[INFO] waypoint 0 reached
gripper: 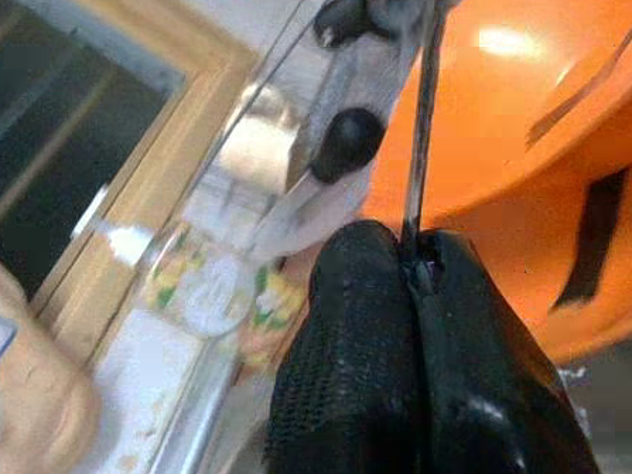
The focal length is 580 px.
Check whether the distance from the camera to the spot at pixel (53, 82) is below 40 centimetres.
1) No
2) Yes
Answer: 1
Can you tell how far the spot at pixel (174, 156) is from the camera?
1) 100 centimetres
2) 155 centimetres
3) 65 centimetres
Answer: 3
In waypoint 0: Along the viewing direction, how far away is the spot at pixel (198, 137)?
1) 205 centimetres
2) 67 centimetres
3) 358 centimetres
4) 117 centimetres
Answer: 2
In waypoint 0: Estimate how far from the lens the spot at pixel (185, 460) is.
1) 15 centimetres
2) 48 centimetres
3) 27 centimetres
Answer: 2
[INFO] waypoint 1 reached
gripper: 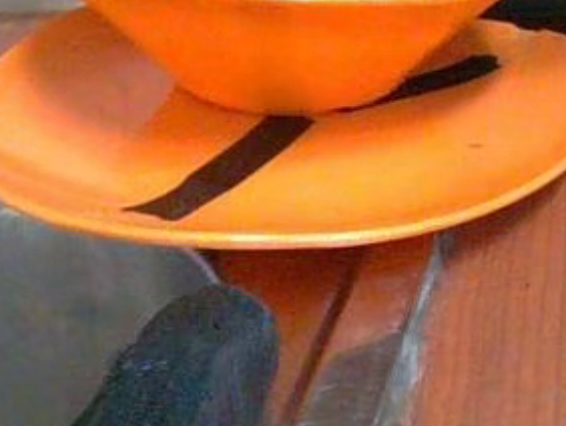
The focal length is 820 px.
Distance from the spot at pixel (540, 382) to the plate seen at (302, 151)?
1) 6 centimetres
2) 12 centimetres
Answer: 2
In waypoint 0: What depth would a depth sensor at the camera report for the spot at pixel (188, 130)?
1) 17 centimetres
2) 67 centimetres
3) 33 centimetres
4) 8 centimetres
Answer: 2
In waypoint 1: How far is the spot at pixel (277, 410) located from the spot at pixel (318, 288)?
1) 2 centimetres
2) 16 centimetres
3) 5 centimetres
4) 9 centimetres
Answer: 3
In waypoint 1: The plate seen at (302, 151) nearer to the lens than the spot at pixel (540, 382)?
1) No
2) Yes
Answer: 1
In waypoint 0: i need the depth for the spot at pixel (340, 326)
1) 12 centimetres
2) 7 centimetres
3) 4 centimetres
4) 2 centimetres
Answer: 2
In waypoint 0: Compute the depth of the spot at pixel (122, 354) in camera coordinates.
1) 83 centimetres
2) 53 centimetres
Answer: 2
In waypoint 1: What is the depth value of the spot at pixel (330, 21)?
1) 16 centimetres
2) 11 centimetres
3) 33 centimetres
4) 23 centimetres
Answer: 4
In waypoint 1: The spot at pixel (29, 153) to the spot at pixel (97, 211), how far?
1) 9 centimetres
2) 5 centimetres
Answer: 2
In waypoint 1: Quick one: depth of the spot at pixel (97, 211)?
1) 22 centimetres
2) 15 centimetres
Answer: 1
